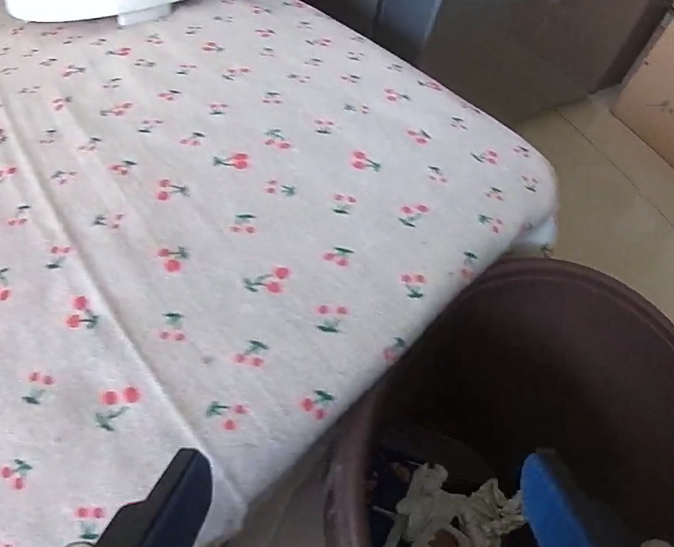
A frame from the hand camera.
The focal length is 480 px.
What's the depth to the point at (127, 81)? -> 0.263 m.
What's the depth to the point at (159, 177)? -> 0.217 m.
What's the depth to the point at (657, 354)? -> 0.264 m.
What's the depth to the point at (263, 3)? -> 0.350 m.
